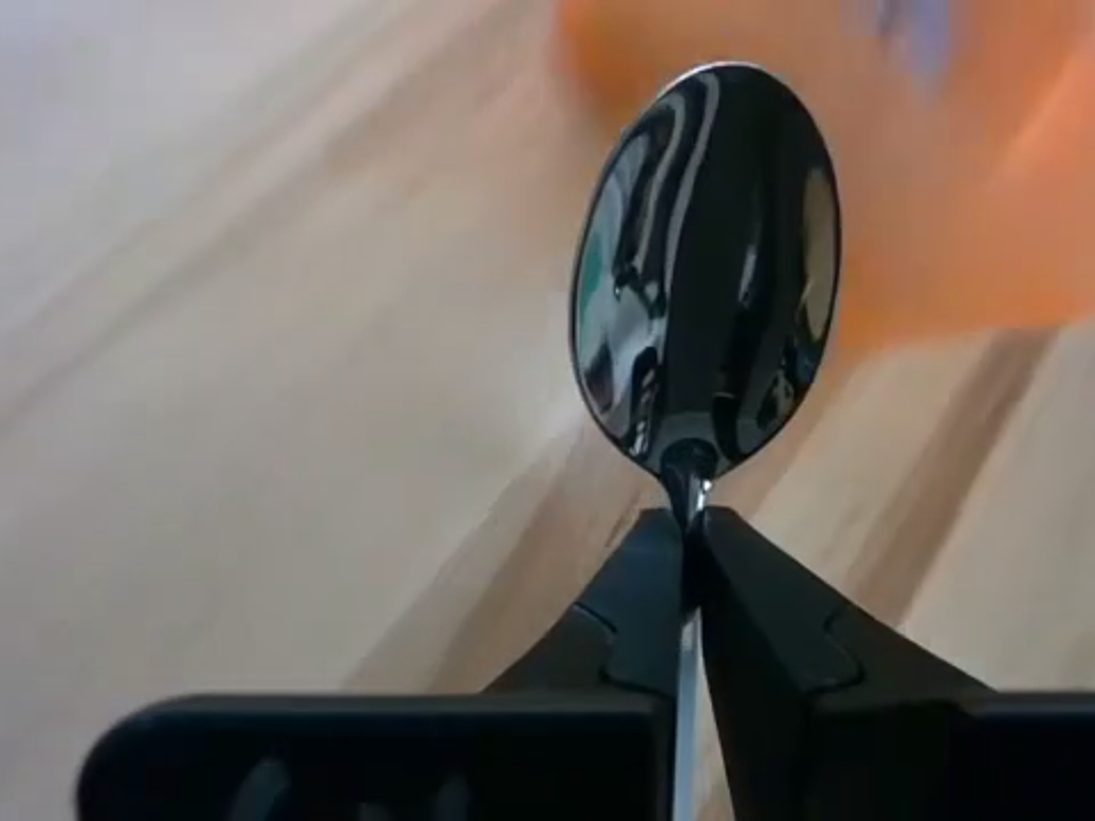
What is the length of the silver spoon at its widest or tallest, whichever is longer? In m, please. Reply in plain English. 0.060 meters, roughly.
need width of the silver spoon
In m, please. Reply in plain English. I'd say 0.039 meters.
